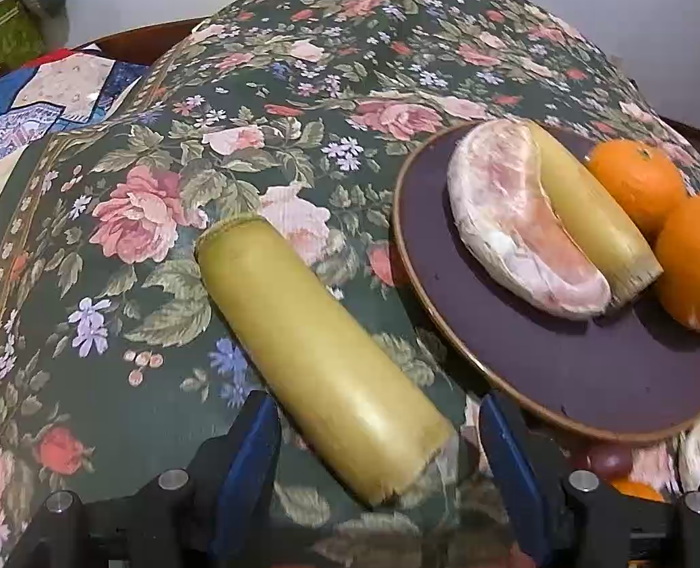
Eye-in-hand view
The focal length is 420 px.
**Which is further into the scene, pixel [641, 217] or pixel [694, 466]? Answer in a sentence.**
Pixel [641, 217] is further away.

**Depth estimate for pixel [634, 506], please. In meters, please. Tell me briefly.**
Approximately 0.061 m.

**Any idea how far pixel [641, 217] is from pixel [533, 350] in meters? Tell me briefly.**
roughly 0.090 m

